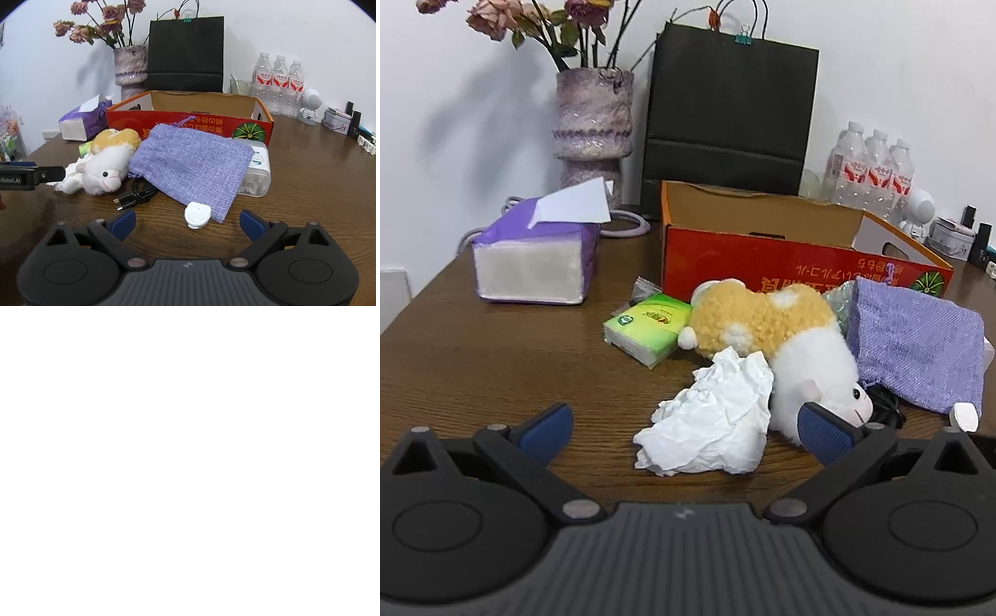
<question>How far off is the small white cap near (196, 215) from whoever took this picture?</question>
<answer>about 179 millimeters</answer>
<question>Tell me the distance from the viewpoint to point (219, 114).</question>
<answer>about 487 millimeters</answer>
<question>Checking: how far is point (79, 81) from my camera right now?</question>
<answer>about 685 millimeters</answer>
<question>the depth at point (316, 232)?</question>
<answer>about 70 millimeters</answer>
